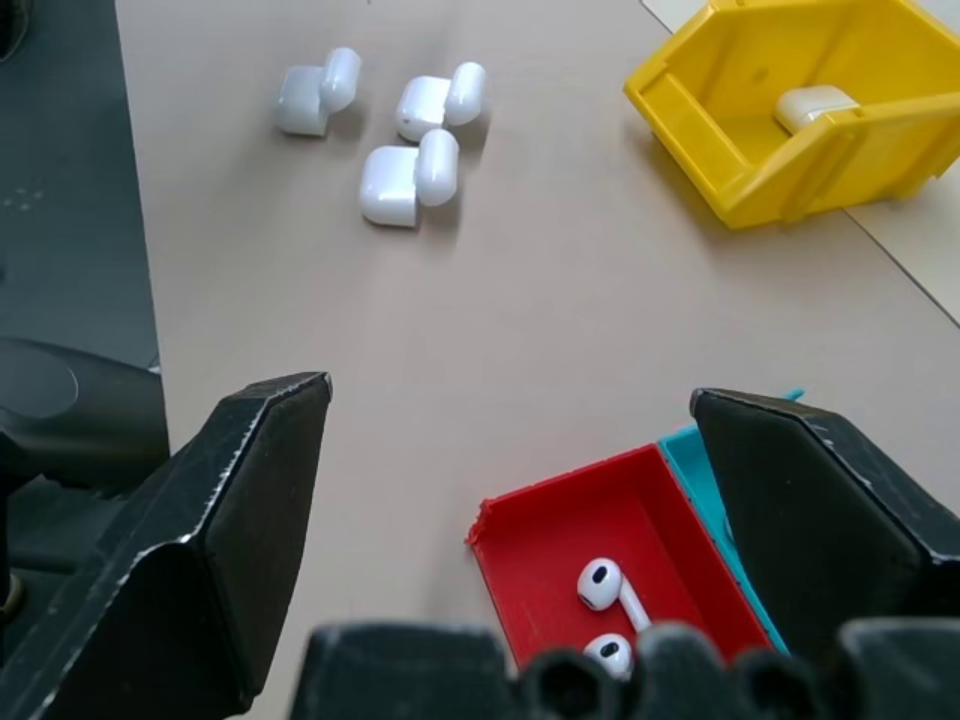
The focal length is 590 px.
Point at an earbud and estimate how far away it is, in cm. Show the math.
Position in the image: (602, 585)
Opposite edges: (595, 610), (630, 586)
Span in the image = sqrt((630 - 595)^2 + (610 - 586)^2) = 42 px
Actual span ≈ 1.5 cm
Distance from the camera = focal length * actual span / span in the image = 590 * 1.5 / 42 = 21.1 cm
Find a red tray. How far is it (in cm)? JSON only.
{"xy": [621, 509], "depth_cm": 23.2}
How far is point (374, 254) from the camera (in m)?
0.30
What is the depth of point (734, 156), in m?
0.30
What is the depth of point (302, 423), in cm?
8.3
